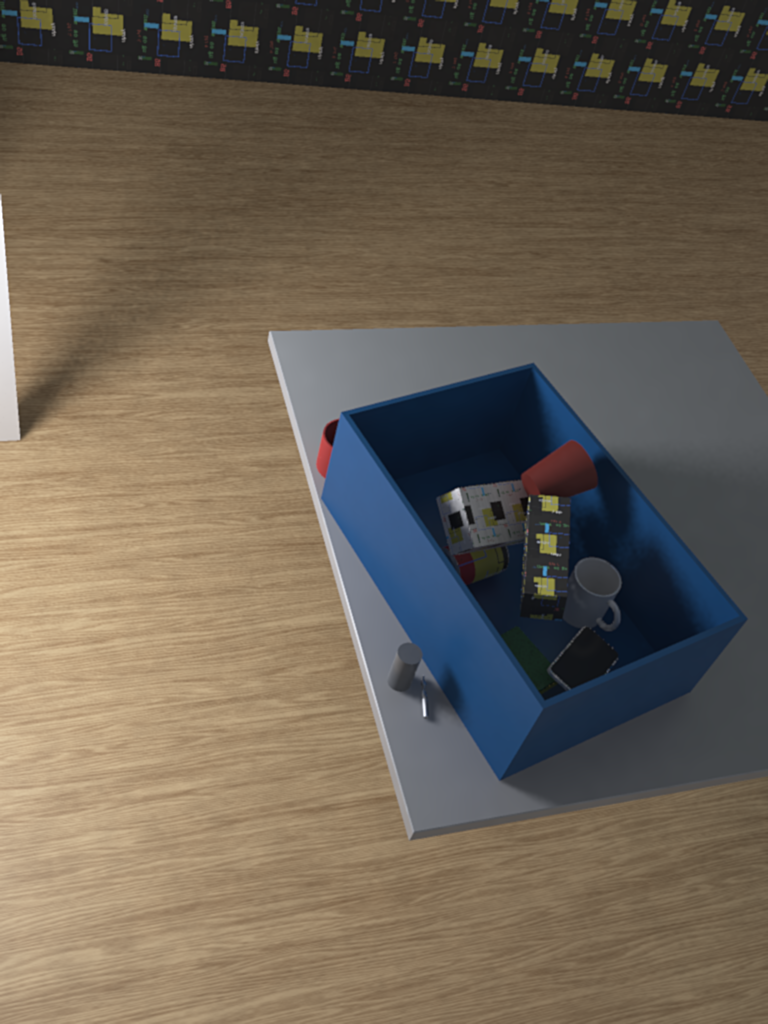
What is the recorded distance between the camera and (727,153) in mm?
4769

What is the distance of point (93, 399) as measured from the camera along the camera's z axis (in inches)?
121.97

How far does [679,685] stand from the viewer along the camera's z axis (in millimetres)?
1768

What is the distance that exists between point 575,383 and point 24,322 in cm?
177.6

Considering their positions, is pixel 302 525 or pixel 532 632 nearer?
pixel 532 632

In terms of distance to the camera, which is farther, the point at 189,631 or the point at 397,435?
the point at 189,631

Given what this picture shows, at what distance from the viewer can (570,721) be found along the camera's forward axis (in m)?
1.609

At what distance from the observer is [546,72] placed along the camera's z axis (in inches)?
181.55

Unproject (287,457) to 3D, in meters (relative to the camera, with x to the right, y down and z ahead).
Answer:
(-0.275, -0.155, 3.101)

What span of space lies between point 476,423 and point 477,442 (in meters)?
0.062

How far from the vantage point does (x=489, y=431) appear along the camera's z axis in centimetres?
205.3

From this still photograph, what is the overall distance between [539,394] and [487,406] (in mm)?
96

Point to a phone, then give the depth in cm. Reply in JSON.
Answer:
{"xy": [583, 660], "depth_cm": 178.5}

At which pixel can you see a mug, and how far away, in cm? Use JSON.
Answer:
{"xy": [588, 603], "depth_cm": 182.4}

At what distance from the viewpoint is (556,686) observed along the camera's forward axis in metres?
1.788

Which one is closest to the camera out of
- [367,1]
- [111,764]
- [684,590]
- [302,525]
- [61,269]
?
[684,590]

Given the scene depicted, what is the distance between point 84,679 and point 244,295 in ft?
4.898

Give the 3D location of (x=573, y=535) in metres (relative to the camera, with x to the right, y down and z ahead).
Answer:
(0.346, 0.043, 1.989)

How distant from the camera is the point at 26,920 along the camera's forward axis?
216.4 centimetres
